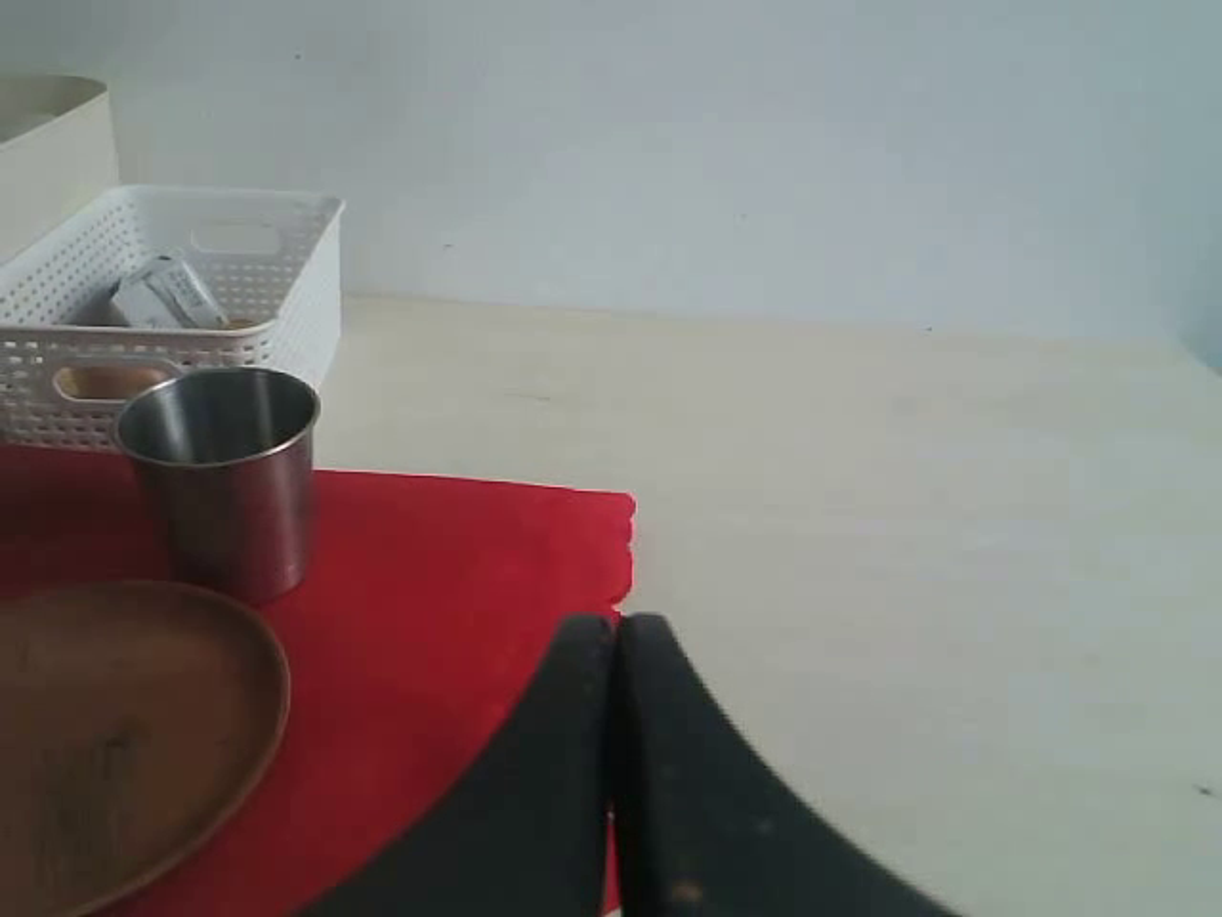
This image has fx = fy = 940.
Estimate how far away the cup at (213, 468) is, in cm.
40.1
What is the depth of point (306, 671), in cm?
36.4
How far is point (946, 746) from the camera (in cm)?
36.3
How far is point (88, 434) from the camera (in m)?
0.46
